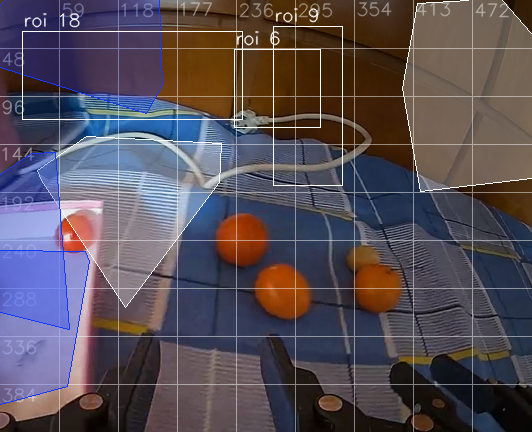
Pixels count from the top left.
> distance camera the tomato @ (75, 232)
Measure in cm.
about 19.1 cm
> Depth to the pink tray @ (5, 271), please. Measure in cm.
about 16.9 cm
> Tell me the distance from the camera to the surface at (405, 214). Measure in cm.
about 35.1 cm
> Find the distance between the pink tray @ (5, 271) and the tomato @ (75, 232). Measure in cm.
about 6.5 cm
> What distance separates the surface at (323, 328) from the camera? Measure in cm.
about 21.5 cm
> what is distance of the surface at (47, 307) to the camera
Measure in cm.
about 16.0 cm
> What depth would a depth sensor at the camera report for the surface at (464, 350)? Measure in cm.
about 22.0 cm
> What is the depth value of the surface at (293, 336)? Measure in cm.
about 20.3 cm
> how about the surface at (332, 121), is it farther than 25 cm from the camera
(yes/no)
yes
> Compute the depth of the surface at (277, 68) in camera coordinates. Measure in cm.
about 39.0 cm
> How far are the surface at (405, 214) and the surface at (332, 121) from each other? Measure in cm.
about 17.2 cm
